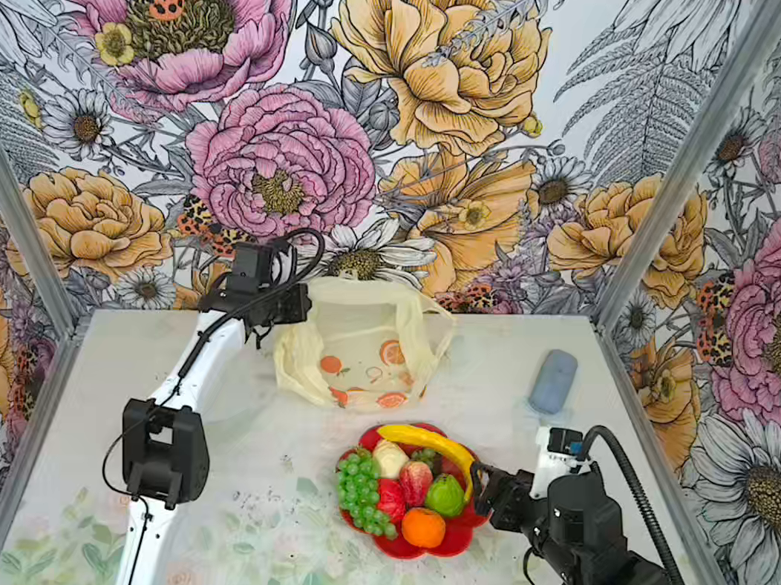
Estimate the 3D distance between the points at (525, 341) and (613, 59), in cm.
54.6
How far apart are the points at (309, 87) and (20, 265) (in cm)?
64.3
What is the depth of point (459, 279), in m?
1.205
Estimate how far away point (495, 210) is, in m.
1.073
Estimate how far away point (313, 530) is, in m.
0.931
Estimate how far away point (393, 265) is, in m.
1.179
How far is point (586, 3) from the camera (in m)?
0.812
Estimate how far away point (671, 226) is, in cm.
105.4
